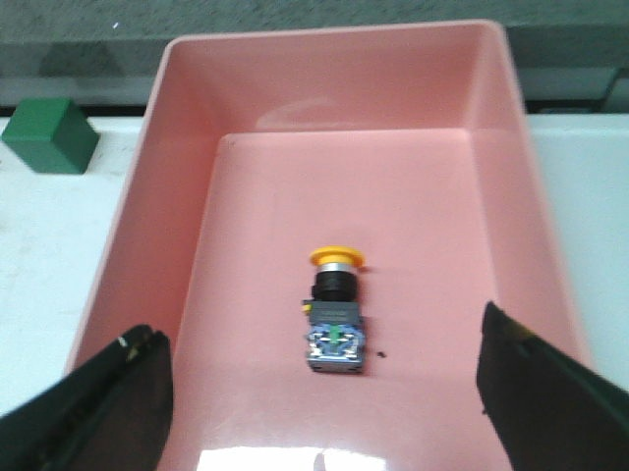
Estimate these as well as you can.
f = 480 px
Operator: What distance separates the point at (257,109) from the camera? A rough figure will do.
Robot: About 40 cm
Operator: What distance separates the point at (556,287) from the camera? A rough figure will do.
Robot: About 23 cm
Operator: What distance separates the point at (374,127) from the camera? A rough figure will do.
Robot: About 41 cm
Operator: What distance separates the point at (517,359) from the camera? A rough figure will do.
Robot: About 9 cm
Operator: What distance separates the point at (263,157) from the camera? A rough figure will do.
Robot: About 41 cm
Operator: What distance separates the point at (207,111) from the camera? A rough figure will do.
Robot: About 40 cm
